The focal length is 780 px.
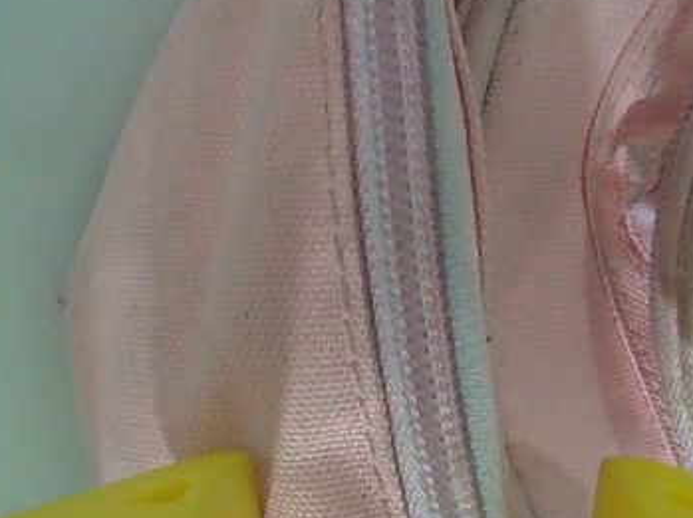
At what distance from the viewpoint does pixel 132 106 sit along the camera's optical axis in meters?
0.122

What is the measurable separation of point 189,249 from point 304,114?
0.082 ft

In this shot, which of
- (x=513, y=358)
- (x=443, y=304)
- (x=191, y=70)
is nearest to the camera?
(x=443, y=304)

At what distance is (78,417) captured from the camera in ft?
0.400

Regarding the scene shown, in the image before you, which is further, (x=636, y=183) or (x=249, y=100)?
(x=636, y=183)

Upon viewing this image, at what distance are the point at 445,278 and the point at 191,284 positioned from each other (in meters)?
0.034

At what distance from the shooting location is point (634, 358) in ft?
0.412

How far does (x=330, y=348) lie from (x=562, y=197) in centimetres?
5.7

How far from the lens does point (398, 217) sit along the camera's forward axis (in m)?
0.082

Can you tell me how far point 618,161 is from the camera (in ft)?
0.396

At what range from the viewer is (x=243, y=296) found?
0.297 feet

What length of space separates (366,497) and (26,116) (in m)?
0.071

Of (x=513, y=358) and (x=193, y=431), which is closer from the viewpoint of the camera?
(x=193, y=431)

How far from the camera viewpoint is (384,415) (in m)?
0.083

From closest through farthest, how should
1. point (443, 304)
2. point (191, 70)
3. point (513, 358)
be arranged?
point (443, 304) → point (191, 70) → point (513, 358)

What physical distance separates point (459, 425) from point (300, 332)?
0.020 metres

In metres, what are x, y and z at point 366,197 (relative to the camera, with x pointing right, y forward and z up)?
(0.002, 0.082, 0.006)

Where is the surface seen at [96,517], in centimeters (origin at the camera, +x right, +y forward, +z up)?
(-2.4, 7.7, -2.5)

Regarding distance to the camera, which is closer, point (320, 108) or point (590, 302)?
point (320, 108)

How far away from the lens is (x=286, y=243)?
87mm

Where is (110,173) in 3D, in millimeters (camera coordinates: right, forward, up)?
(-33, 114, 12)

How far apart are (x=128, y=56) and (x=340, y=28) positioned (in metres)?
0.049

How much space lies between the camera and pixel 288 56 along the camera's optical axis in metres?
0.087
